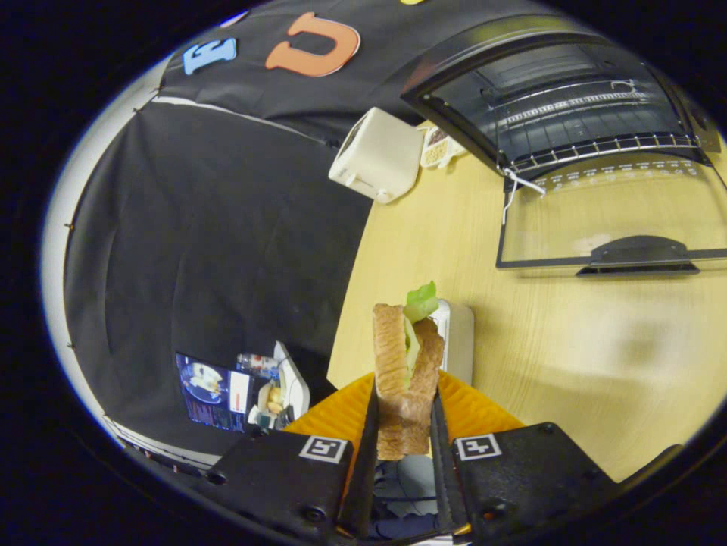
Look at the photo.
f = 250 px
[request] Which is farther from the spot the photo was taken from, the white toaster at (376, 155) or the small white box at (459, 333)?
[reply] The white toaster, by depth.
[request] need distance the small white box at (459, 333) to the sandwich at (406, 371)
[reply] The distance is about 144 mm.
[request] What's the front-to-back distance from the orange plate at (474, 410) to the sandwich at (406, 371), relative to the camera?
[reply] My estimate is 27 mm.
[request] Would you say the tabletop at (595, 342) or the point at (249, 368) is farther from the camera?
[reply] The point at (249, 368) lies farther out.
